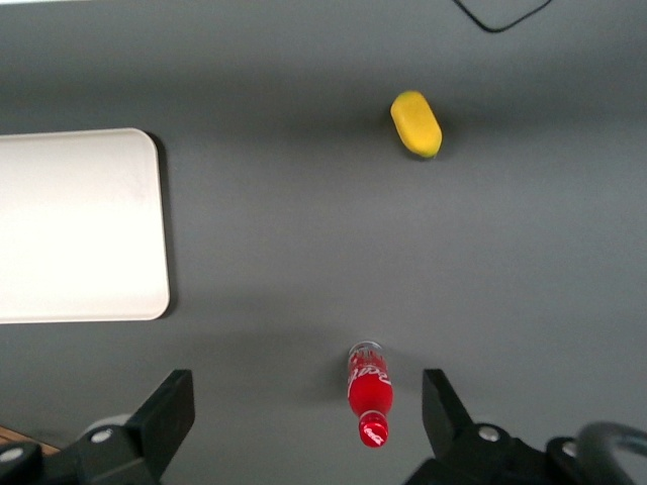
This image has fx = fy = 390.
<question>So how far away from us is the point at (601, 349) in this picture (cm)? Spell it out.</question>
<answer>Fifty-three centimetres</answer>
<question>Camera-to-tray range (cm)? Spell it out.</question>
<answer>Fifty-five centimetres</answer>
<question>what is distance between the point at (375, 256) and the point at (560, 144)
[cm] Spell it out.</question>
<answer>Twenty-eight centimetres</answer>
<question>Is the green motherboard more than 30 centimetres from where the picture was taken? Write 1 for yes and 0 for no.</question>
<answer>Not in the image</answer>
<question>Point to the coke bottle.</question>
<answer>(371, 393)</answer>
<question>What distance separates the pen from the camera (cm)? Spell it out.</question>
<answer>Not in this picture</answer>
